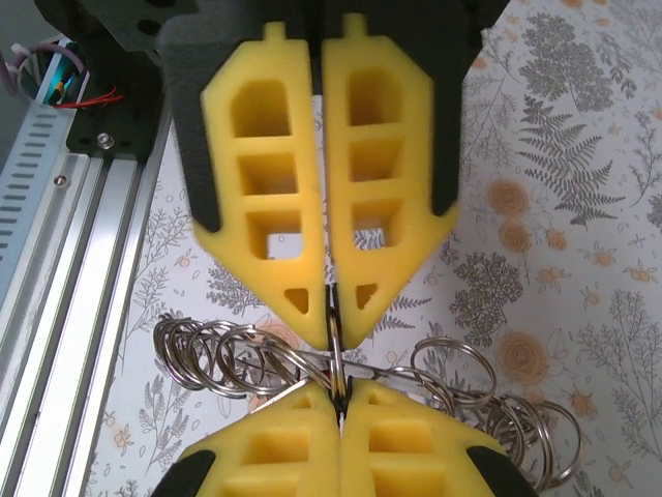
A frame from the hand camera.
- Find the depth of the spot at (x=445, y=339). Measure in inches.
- about 12.4 inches
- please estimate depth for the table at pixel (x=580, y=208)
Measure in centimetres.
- about 38.0 centimetres
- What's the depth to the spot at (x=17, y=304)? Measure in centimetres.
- about 30.3 centimetres
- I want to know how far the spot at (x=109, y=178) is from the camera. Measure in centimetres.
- about 35.4 centimetres
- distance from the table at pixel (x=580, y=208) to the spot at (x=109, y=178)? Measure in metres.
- about 0.434 metres
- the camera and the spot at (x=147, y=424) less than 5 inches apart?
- no
